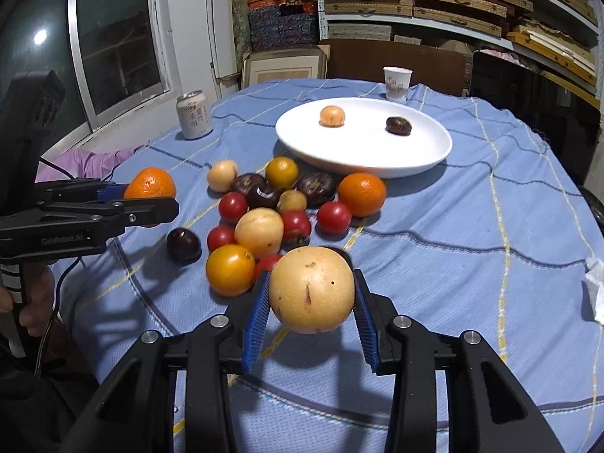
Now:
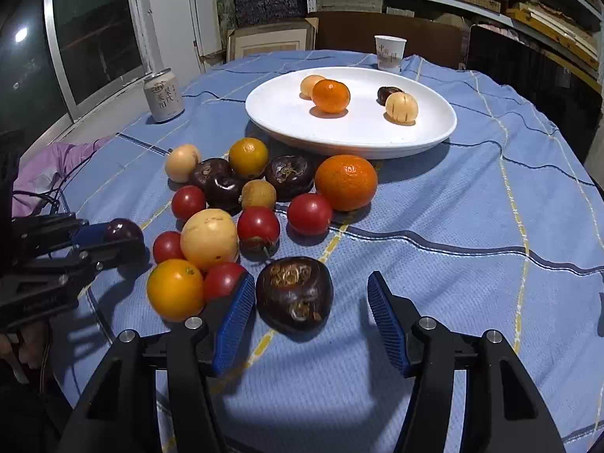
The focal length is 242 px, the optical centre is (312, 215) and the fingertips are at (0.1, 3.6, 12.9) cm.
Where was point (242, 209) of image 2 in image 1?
[280, 212]
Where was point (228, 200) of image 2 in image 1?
[267, 205]
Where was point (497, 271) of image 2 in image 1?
[481, 265]
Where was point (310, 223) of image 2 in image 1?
[334, 224]
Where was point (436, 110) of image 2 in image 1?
[435, 137]
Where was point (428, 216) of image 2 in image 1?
[426, 219]
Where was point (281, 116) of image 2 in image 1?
[306, 141]
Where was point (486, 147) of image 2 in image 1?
[477, 167]
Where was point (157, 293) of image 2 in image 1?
[215, 271]
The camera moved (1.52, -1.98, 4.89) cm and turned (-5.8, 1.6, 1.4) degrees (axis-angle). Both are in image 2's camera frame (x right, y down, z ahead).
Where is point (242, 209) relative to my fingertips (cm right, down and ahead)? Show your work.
Same point in image 1: (280, 212)
Lens distortion: small
Without the rotation = (280, 212) rotated by (5.8, -1.6, -1.4) degrees = (273, 188)
Shift in x = 273 - 242 = 31 px
Pixels from centre = 273 - 312 = -39 px
Depth = (focal length * move right - pixels from centre * move ahead) / shift = (242 * 1.52 - (-39) * 4.89) / 31 = (367.84 - (-190.71)) / 31 = 558.55 / 31 = 18.0 cm
Right of the camera = (x - centre x) * depth / focal length = (242 - 312) * 18.0 / 242 = -5.2 cm
Down from the camera = (y - centre y) * depth / focal length = (209 - 215) * 18.0 / 242 = -0.4 cm
Offset = (right, down, depth) - fingertips = (-5.2, -0.4, 18.0) - (0.1, 3.6, 12.9) = (-5.3, -4.0, 5.1) cm
Would closing now pinch that exact spot? no
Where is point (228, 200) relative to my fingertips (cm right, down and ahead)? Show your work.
Same point in image 1: (267, 205)
Lens distortion: too large to triangulate
Depth: about 17.7 cm
Right of the camera: about -6.4 cm
Down from the camera: about -1.1 cm
Offset = (right, down, depth) - fingertips = (-6.4, -1.1, 17.7) - (0.1, 3.6, 12.9) = (-6.5, -4.7, 4.8) cm
Would closing now pinch that exact spot? no
